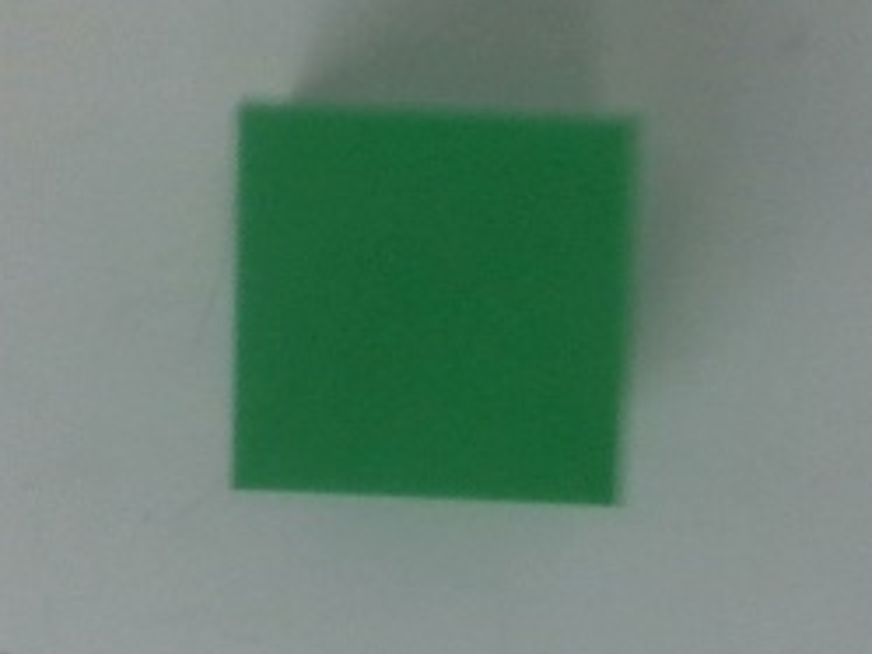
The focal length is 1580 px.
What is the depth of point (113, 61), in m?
0.242
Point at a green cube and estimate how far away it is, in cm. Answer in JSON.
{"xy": [436, 222], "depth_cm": 19.6}
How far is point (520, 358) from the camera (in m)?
0.198
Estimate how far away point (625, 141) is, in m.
0.196
